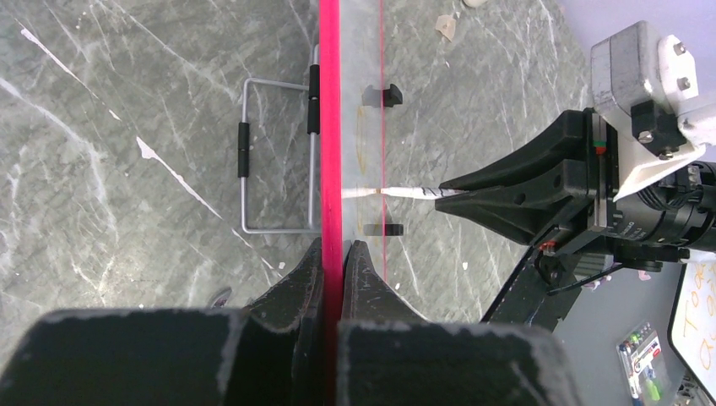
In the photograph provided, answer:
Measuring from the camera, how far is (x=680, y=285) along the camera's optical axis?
2.293ft

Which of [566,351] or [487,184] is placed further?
[566,351]

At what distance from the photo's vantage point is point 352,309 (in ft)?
0.258

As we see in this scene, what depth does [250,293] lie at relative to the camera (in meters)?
0.357

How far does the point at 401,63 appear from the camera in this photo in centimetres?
44.2

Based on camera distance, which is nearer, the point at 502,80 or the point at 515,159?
the point at 515,159

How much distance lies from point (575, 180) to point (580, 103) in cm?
49.3

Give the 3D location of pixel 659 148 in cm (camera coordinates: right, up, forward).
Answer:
(13.5, 2.5, 16.2)

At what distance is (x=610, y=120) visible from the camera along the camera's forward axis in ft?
0.569

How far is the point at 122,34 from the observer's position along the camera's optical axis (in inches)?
12.33

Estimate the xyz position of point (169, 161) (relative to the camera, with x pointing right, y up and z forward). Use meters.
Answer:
(-0.170, 0.039, 0.327)

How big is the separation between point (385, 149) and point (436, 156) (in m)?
0.075

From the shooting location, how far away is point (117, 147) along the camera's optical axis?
0.310 m

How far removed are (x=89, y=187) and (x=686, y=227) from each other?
429 mm

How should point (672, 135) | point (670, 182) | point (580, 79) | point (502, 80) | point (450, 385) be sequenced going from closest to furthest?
1. point (450, 385)
2. point (672, 135)
3. point (670, 182)
4. point (502, 80)
5. point (580, 79)

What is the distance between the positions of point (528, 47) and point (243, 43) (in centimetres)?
42.2

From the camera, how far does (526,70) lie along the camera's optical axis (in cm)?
54.2

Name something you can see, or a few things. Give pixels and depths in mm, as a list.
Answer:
- marker (414, 192): 308 mm
